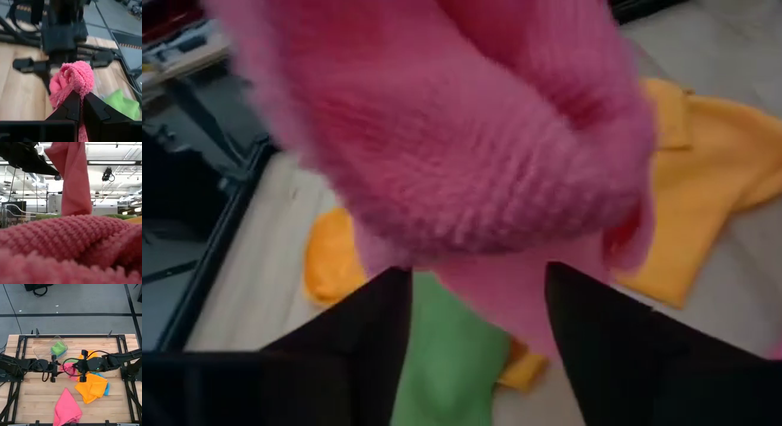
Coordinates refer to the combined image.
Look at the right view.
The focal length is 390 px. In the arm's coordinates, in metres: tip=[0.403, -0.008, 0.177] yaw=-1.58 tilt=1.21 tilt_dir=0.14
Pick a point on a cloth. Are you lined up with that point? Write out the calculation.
Cloth: at (461, 154)
Going straight down, the gripper lands at: (487, 282)
Gap right in the image ~ 0.005 m (measured parallel to the ground, though from here the point appears left of the landing spot)
Gap up in the image ~ 0.014 m
Image right, in the arm's axes = (cos(yaw), sin(yaw)) = (cos(-1.58), sin(-1.58)) = (-0.009, -1.000)
Image up, in the arm's axes = (-sin(yaw), cos(yaw)) = (1.000, -0.009)
Move = gap right * image right + gap up * image up = 0.005 * (-0.009, -1.000) + 0.014 * (1.000, -0.009) = (0.014, -0.005) m
New position = tip + move = (0.403, -0.008) + (0.014, -0.005) = (0.417, -0.013) m
Length of the move = sqrt(0.014**2 + (-0.005)**2) = 0.015 m
Lined up (within 0.02 m)? 0.015 < 0.02, so yes
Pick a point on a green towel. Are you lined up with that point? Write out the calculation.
Green towel: at (444, 354)
Going straight down, the gripper lands at: (487, 282)
Gap right in the image ~ -0.072 m
Gap up in the image ~ 0.062 m (measured parallel to the ground, though from here the point appears below the landing spot)
Image right, in the arm's axes = (cos(yaw), sin(yaw)) = (cos(-1.58), sin(-1.58)) = (-0.009, -1.000)
Image up, in the arm's axes = (-sin(yaw), cos(yaw)) = (1.000, -0.009)
Move = gap right * image right + gap up * image up = -0.072 * (-0.009, -1.000) + 0.062 * (1.000, -0.009) = (0.063, 0.071) m
New position = tip + move = (0.403, -0.008) + (0.063, 0.071) = (0.466, 0.063) m
Length of the move = sqrt(0.063**2 + 0.071**2) = 0.095 m
Lined up (within 0.02 m)? 0.095 >= 0.02, so no
